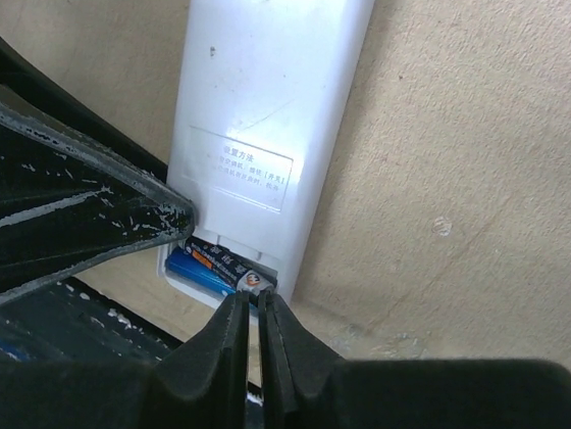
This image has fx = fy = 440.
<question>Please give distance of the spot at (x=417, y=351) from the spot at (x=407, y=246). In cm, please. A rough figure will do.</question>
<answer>around 4cm</answer>
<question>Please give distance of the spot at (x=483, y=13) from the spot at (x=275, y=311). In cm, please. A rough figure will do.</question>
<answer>around 10cm</answer>
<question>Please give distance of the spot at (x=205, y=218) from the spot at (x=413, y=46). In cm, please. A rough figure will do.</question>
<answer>around 9cm</answer>
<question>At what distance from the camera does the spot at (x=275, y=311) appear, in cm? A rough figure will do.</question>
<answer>around 12cm</answer>
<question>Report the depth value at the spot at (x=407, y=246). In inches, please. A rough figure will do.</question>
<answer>around 6in</answer>
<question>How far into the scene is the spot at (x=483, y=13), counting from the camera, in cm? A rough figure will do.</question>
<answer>around 13cm</answer>
